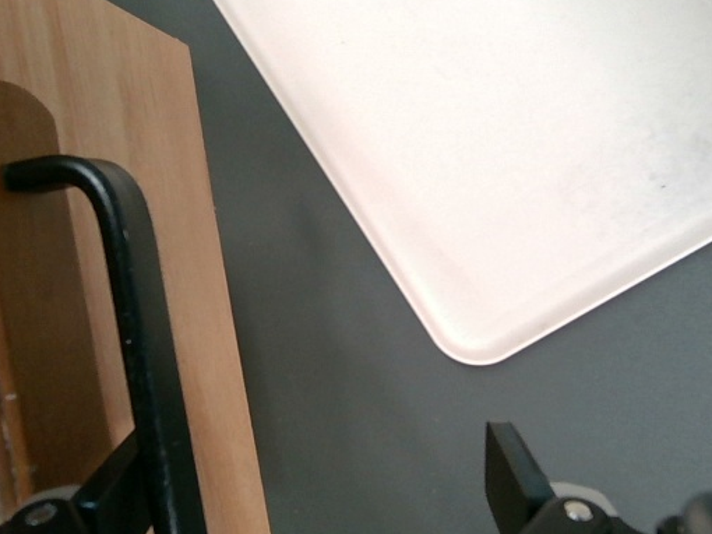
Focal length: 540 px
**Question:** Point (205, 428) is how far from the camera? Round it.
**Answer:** Looks like 9 inches.

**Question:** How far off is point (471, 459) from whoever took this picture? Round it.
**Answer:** Its depth is about 16 inches.

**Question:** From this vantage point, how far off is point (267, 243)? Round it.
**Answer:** I'd estimate 16 inches.

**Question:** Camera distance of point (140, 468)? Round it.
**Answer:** That's 5 inches.

